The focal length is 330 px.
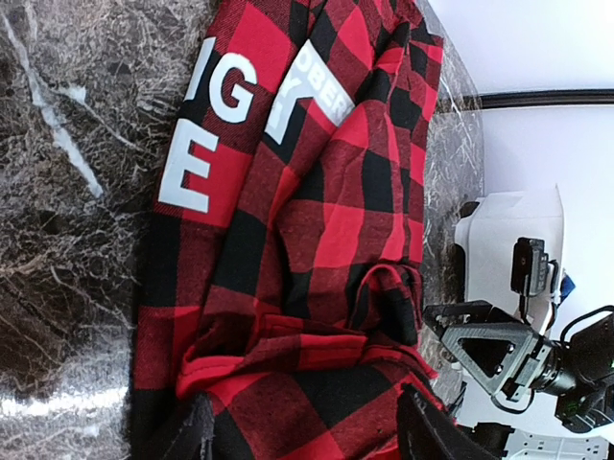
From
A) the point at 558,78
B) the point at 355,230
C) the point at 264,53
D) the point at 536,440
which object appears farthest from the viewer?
the point at 558,78

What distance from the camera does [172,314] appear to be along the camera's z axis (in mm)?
129

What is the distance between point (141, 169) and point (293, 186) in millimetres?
84

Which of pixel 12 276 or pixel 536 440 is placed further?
pixel 536 440

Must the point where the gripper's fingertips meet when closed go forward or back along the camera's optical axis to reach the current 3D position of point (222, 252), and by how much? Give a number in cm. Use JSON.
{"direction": "forward", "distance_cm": 5.3}

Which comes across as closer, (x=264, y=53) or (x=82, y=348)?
(x=82, y=348)

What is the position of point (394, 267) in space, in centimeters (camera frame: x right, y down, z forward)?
(7.1, 2.7, 23.6)

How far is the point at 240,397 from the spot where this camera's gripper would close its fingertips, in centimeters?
4.8

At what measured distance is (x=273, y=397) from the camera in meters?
0.133

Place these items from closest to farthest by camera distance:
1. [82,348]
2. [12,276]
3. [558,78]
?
[12,276] < [82,348] < [558,78]

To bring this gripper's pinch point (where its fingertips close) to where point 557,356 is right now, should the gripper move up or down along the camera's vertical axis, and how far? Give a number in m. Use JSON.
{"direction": "down", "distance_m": 0.073}

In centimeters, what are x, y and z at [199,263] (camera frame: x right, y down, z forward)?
(-4.3, 1.4, 13.9)

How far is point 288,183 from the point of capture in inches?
6.99

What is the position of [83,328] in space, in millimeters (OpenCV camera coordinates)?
(-85, 38, 107)

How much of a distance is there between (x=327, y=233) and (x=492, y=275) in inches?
14.58

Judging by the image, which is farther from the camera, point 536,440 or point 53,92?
point 536,440

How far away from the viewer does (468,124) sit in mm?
546

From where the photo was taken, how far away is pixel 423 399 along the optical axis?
79mm

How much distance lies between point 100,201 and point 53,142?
3.0cm

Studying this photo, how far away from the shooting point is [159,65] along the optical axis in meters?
0.125

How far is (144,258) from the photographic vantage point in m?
0.127

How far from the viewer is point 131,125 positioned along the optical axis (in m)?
0.119

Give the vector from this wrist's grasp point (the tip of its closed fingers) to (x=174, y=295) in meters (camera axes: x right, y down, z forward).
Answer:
(-0.055, -0.027, 0.038)

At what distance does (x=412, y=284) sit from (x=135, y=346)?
211 mm

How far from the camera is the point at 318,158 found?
184 millimetres

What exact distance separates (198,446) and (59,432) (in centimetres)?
8.6

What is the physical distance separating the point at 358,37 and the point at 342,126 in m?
0.080
